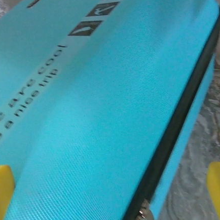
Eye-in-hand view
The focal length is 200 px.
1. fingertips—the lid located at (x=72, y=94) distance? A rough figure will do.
52 millimetres
